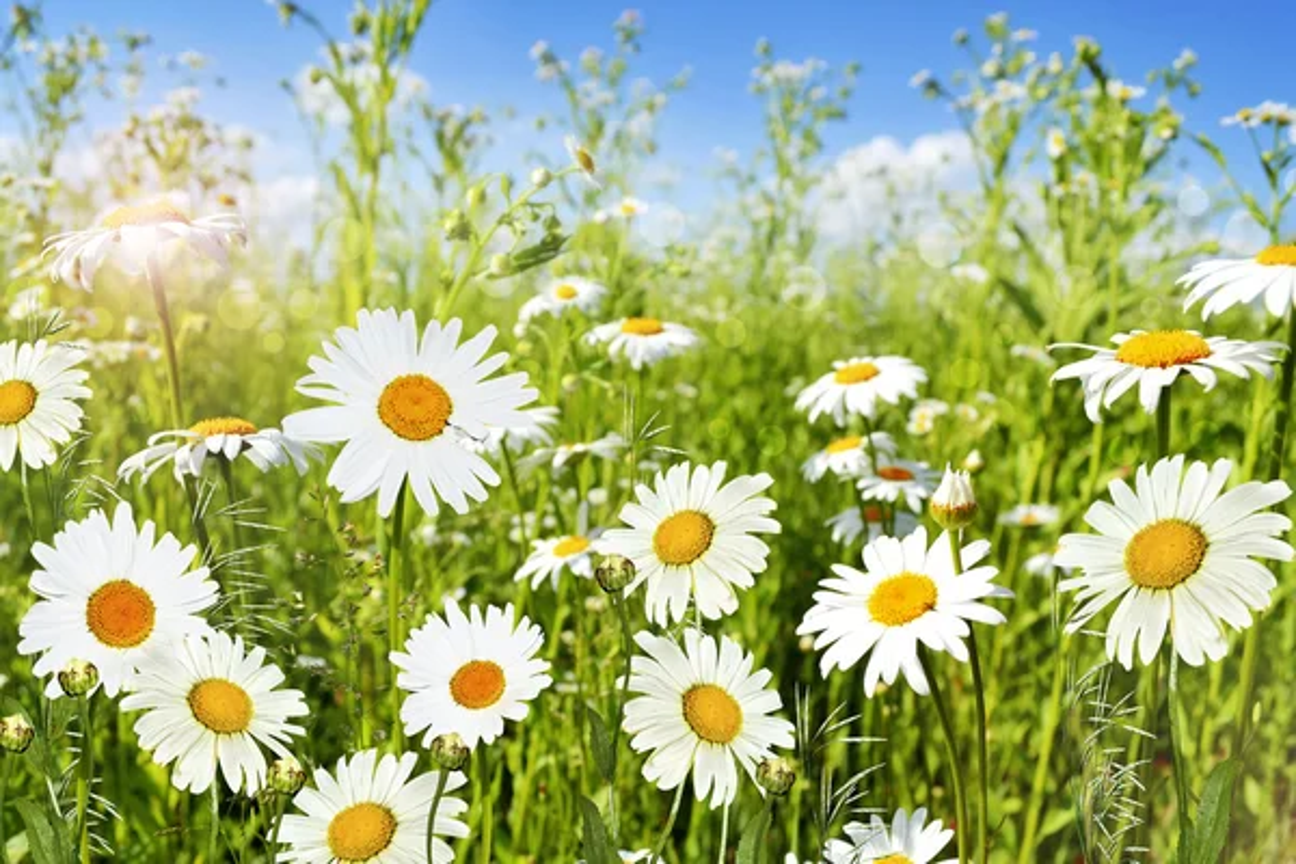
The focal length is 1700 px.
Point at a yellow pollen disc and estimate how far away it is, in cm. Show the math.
Location: (1163, 348)
Edge pixels: (1117, 353), (1208, 346)
Apparent size = √((1208 − 1117)² + (353 − 346)²) = 91 px
Actual size ≈ 1.7 cm
Distance = focal length × actual size ÷ apparent size = 1700 × 1.7 ÷ 91 = 31.8 cm
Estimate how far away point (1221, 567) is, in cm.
27.4
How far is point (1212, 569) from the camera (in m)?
0.275
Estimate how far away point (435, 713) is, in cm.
28.7
